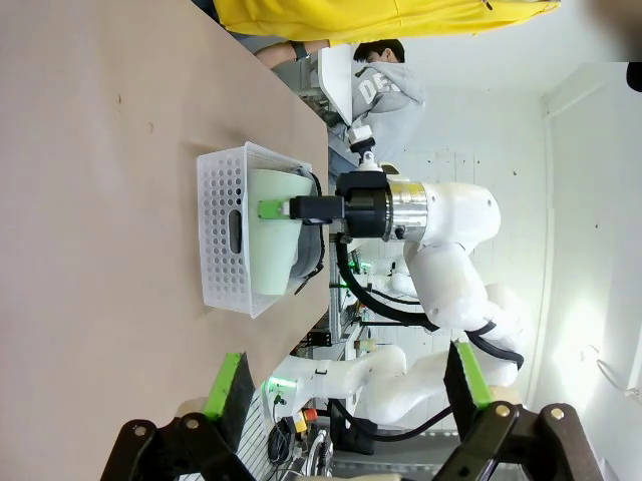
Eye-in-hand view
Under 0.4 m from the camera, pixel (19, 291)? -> Yes.
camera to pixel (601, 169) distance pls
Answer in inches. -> That's 82.6 in.
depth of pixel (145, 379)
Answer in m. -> Around 0.334 m.
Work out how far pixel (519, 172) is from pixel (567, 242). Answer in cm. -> 84.3 cm or so.
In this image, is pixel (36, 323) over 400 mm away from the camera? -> No.
